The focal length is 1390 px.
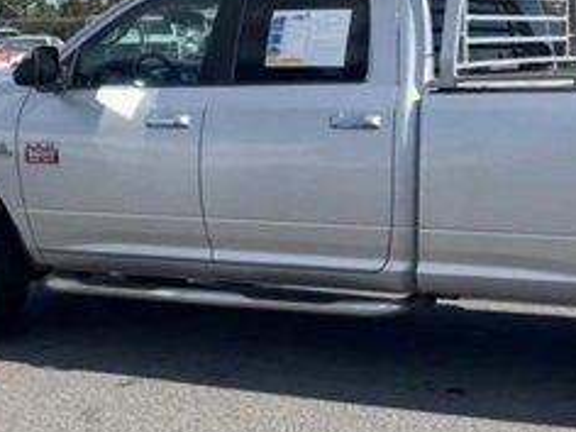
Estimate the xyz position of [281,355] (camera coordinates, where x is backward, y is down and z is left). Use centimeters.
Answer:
(-715, 71, 3)

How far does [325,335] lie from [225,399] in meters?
1.27

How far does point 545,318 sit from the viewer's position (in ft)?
25.6

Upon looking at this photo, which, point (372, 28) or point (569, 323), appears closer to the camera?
point (372, 28)

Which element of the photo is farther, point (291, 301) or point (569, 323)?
point (569, 323)

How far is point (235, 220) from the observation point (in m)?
6.61

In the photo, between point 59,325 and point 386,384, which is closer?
point 386,384

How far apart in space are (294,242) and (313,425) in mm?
958

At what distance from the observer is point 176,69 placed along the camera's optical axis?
6.88 m

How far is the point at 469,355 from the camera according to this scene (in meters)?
7.01

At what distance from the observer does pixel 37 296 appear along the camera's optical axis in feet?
29.2

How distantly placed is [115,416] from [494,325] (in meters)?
2.39

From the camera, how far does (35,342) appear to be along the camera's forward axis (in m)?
7.65

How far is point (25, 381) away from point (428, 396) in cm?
195

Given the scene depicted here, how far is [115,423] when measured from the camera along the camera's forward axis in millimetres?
6082

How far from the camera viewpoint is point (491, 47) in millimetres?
6970

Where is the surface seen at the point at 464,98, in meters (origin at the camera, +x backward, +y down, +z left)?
(-5.94, -0.50, -0.76)

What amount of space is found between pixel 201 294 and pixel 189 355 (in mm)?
673

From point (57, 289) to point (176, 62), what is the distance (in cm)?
129

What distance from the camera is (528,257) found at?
583 centimetres

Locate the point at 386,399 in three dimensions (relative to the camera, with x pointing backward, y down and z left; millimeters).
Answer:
(-6261, 822, -443)
